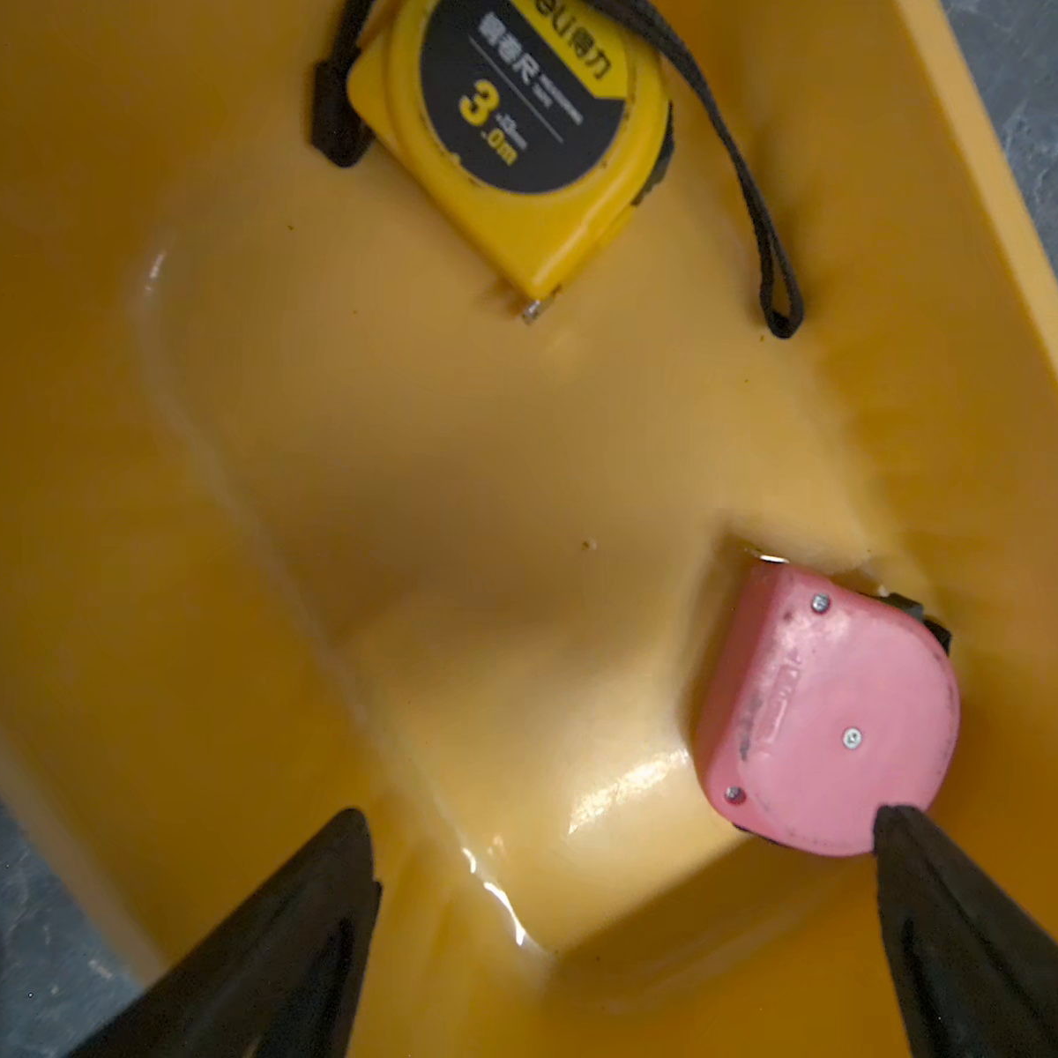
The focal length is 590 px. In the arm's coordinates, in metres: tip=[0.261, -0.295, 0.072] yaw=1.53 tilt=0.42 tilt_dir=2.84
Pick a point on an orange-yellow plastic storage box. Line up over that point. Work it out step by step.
Orange-yellow plastic storage box: at (403, 457)
Spot straight below the gripper: (592, 706)
Offset right in the picture ≈ -0.045 m
Offset up in the picture ≈ 0.060 m
Picture right, in the arm's axes = (cos(yaw), sin(yaw)) = (cos(1.53), sin(1.53)) = (0.041, 0.999)
Picture up, in the arm's axes = (-sin(yaw), cos(yaw)) = (-0.999, 0.041)
Move = offset right · picture right + offset up · picture up = -0.045 · (0.041, 0.999) + 0.060 · (-0.999, 0.041) = (-0.062, -0.042) m
New position = tip + move = (0.261, -0.295) + (-0.062, -0.042) = (0.199, -0.337) m
Distance to move = √((-0.062)² + (-0.042)²) = 0.075 m
Lined up already (within 0.02 m)? 0.075 ≥ 0.02, so no
